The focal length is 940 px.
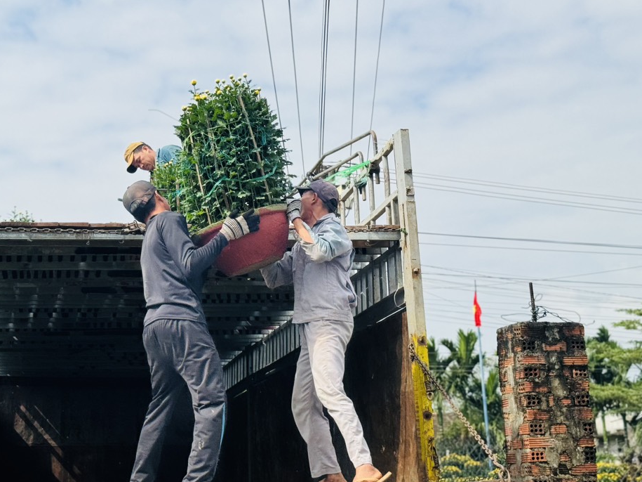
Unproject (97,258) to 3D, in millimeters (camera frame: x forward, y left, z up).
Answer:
(6549, 1574, -126)

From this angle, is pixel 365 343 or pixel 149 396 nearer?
pixel 365 343

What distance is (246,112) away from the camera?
5804mm

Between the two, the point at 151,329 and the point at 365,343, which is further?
the point at 365,343

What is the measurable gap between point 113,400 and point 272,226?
6479mm

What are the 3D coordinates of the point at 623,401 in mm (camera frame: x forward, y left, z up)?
(37208, -11752, -6239)

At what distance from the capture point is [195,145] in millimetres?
5793

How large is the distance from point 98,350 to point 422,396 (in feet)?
16.2

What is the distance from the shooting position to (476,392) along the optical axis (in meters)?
39.1

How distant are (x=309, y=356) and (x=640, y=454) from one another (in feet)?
61.4

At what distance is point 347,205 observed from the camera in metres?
8.33

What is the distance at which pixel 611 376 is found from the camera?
40.2m

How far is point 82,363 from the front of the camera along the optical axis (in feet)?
34.2

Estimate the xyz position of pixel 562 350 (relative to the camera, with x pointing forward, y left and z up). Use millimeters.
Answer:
(6177, -1562, -712)

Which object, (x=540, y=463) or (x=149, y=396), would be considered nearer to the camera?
(x=540, y=463)

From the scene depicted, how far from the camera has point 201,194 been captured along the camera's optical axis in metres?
5.66

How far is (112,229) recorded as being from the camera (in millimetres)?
5838

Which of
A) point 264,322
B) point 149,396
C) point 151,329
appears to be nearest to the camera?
point 151,329

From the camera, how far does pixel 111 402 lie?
437 inches

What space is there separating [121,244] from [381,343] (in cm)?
188

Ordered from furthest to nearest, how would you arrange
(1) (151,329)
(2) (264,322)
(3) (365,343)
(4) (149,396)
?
(4) (149,396), (2) (264,322), (3) (365,343), (1) (151,329)

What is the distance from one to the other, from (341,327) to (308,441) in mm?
676

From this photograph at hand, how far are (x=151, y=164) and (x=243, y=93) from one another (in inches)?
28.8
